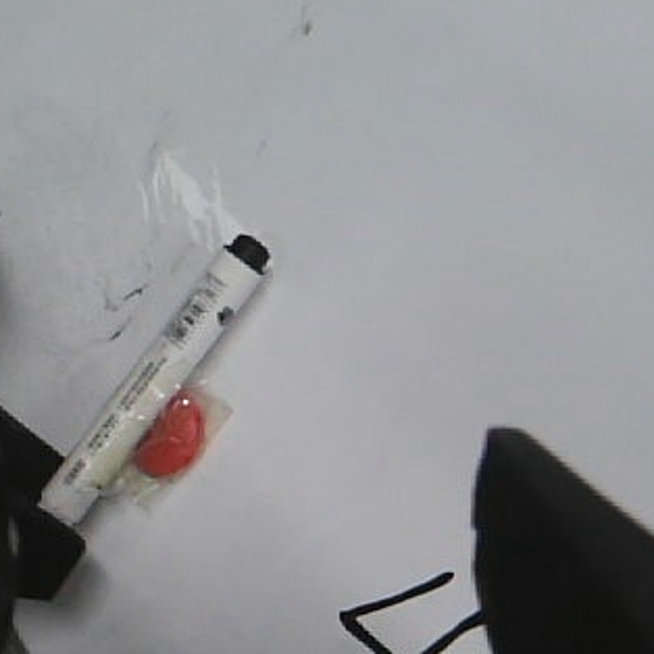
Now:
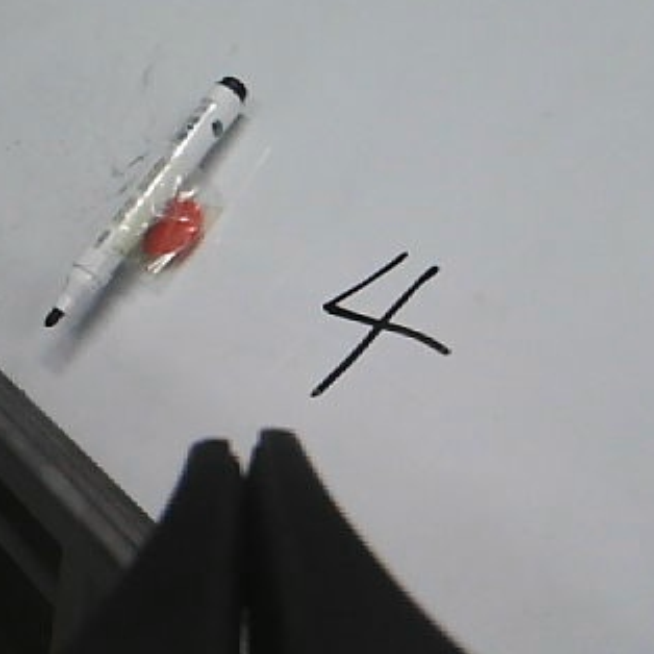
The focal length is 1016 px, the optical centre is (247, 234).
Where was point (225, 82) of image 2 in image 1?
[239, 245]
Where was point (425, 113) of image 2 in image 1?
[504, 350]
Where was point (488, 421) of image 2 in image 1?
out of view
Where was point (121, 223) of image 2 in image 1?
[109, 438]
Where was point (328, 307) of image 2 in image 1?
[345, 618]
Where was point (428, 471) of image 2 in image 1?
out of view
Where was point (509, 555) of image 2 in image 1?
out of view
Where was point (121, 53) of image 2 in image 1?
[124, 105]
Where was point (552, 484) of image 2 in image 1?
out of view
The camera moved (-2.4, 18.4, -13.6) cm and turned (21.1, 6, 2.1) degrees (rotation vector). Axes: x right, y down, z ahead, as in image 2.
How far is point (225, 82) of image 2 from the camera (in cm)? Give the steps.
Match in image 1: (239, 245)
Lens distortion: small
Corrected for the turn = (239, 245) rotated by (-21.1, -6, -2.1) degrees = (134, 643)
Shift in y = 643 - 82 = 561 px
Pixels from centre = 643 - 234 = 409 px
Depth = (focal length × move down - pixels from centre × move ahead) / shift = (1016 × 18.4 - 409 × (-13.6)) / 561 = (18694.4 - (-5562.4)) / 561 = 24256.8 / 561 = 43.2 cm
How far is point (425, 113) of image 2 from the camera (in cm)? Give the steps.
Match in image 1: (504, 350)
Lens distortion: small
Corrected for the turn = (504, 350) rotated by (-21.1, -6, -2.1) degrees = (427, 749)
Shift in y = 749 - 113 = 636 px
Pixels from centre = 749 - 234 = 515 px
Depth = (focal length × move down - pixels from centre × move ahead) / shift = (1016 × 18.4 - 515 × (-13.6)) / 636 = (18694.4 - (-7004)) / 636 = 25698.4 / 636 = 40.4 cm
